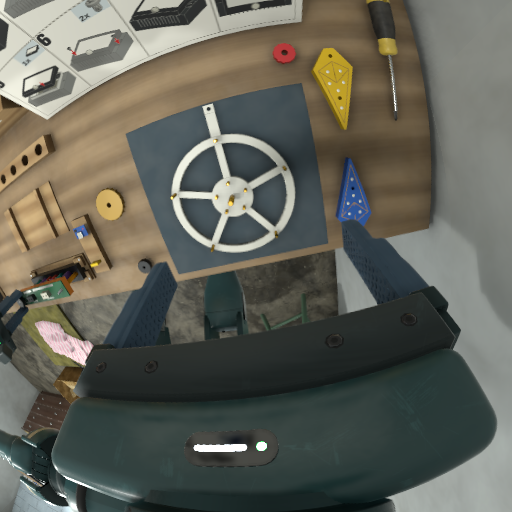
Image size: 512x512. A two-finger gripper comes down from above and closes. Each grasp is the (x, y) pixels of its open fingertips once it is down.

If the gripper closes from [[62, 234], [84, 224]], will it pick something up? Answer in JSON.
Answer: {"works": false, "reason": "finger_hits_object"}

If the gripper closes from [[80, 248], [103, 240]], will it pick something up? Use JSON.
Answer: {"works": true}

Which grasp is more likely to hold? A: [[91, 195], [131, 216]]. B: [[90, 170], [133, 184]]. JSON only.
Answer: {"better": "A", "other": "misses"}

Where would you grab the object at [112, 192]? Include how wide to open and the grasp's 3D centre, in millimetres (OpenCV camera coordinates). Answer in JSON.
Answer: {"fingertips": [[109, 226], [114, 179]], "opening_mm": 83, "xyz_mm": [-235, -85, 352]}

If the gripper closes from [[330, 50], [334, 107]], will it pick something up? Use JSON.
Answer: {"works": false, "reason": "finger_hits_object"}

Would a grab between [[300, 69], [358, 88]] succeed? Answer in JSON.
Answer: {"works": true}

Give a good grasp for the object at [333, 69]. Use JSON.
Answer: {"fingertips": [[299, 75], [358, 86]]}

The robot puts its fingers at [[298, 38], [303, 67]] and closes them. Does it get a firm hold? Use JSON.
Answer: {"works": false, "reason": "slips"}

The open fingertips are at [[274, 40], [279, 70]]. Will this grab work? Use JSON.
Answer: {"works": true}

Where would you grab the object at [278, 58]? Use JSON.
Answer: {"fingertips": [[265, 48], [301, 62]]}

